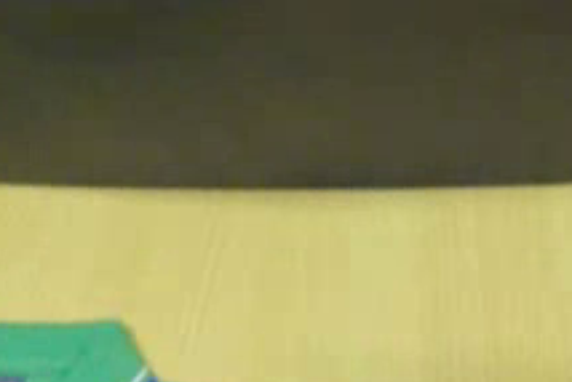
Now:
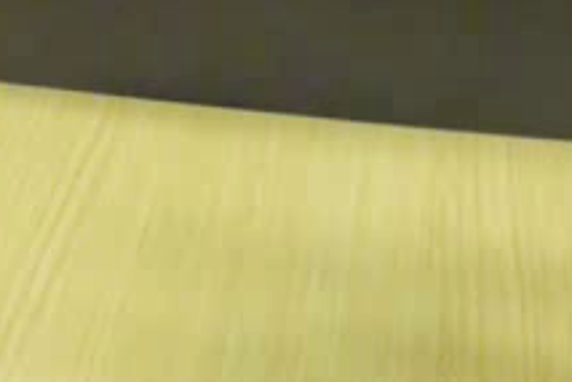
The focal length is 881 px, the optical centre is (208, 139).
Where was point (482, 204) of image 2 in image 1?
[461, 238]
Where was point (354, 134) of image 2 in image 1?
[380, 202]
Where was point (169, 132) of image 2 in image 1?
[266, 214]
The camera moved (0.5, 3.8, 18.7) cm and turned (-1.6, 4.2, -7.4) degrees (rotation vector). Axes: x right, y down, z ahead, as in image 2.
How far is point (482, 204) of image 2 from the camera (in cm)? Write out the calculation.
Same point in image 1: (461, 238)
Lens distortion: too large to triangulate
Depth ≈ 27.3 cm
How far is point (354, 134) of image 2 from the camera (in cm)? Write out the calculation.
Same point in image 1: (380, 202)
Lens distortion: too large to triangulate
Depth ≈ 30.0 cm
